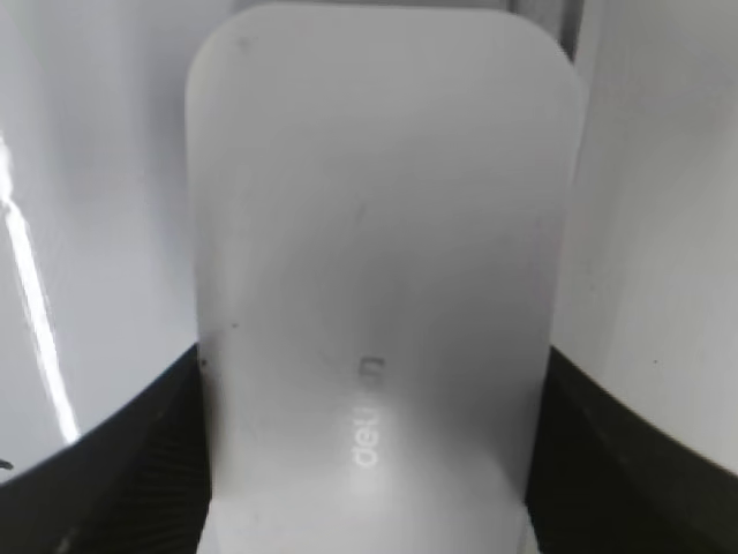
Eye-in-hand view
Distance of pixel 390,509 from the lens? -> 10.7 centimetres
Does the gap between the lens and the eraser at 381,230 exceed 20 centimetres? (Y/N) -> N
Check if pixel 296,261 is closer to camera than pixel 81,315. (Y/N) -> Y
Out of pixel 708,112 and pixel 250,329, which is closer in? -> pixel 250,329
